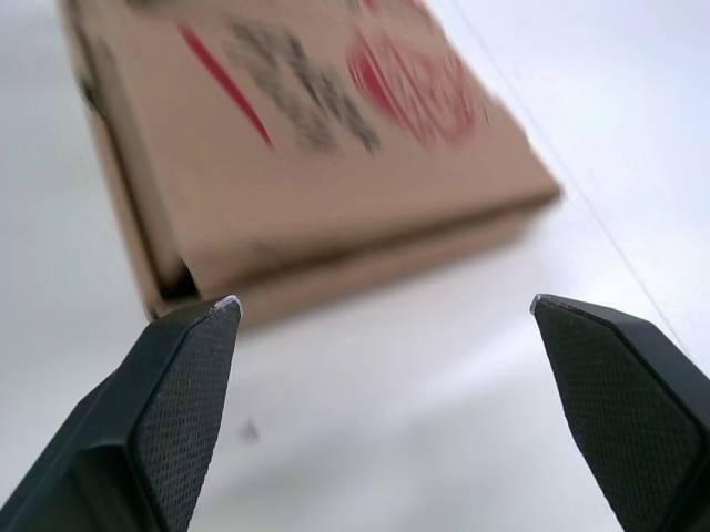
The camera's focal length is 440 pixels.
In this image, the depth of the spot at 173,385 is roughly 0.07 m.
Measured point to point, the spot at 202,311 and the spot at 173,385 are 0.02 m apart.
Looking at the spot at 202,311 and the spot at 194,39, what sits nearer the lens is the spot at 202,311.
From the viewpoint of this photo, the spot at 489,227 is 0.20 m away.
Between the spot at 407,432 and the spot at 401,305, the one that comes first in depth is the spot at 407,432.
